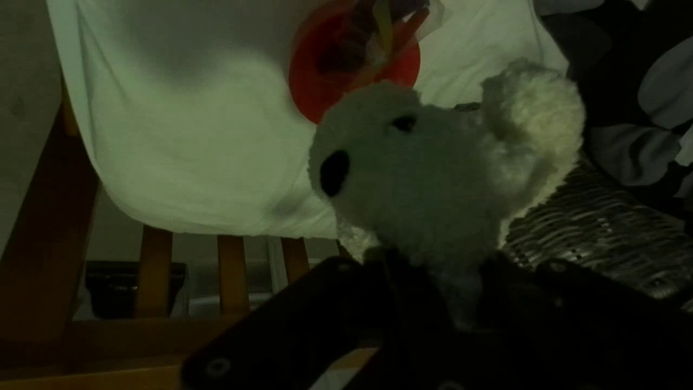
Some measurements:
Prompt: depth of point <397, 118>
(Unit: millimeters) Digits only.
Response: 140

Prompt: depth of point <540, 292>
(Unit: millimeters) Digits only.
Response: 101

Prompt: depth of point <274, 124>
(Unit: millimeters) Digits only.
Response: 418

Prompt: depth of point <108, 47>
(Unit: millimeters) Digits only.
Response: 324

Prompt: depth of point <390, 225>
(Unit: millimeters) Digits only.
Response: 128

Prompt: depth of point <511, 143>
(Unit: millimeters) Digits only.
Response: 124

